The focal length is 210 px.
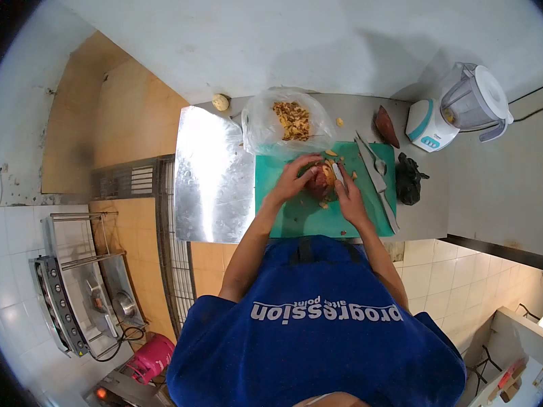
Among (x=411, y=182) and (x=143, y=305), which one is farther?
(x=143, y=305)

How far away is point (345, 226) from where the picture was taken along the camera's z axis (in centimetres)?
60.8

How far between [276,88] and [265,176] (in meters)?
0.278

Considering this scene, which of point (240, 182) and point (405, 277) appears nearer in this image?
point (240, 182)

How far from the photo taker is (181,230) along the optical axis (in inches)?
27.18

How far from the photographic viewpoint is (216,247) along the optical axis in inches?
61.54

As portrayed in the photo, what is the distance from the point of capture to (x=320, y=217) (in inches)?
24.29

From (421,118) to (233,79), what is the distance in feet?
1.949

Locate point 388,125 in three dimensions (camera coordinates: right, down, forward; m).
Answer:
(0.364, -0.251, 0.549)

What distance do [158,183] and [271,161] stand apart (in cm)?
135.5

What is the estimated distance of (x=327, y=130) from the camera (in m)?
0.554

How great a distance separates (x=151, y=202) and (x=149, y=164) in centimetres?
33.8

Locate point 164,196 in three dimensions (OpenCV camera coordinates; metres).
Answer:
(-0.898, -0.058, 1.578)

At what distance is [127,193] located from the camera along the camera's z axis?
1.732m

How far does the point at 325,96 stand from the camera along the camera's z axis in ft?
2.035

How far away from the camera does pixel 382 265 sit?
432 mm

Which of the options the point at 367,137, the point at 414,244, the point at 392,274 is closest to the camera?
the point at 392,274

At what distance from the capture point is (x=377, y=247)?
1.500ft

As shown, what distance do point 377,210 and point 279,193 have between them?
1.020 ft

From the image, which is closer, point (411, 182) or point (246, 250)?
point (246, 250)

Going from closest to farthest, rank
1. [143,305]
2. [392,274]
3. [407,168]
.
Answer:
[392,274] < [407,168] < [143,305]

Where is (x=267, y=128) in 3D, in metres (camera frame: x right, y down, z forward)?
(-0.012, -0.202, 0.538)

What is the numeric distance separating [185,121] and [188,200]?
0.299m
